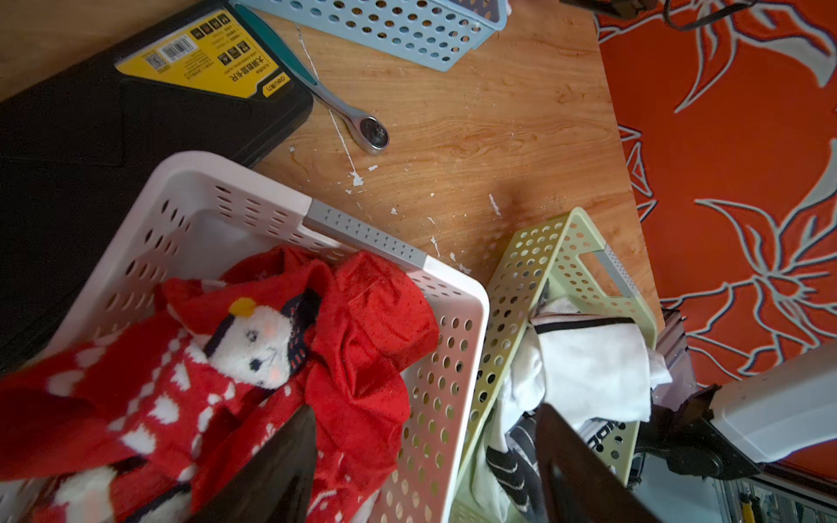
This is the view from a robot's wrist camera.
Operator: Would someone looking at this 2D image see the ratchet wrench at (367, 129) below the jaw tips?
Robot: No
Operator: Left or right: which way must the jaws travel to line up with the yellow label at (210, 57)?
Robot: Left
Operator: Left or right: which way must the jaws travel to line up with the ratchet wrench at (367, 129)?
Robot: Left
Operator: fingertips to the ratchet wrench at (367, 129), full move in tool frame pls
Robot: 5.0 cm to the left, 6.2 cm up and 21.9 cm forward
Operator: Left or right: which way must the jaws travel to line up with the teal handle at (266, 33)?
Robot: Left
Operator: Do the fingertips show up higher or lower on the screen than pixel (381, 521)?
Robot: Higher
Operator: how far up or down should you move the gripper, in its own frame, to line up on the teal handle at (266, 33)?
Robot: 12.7 cm up
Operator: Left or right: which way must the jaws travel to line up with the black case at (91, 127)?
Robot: Left
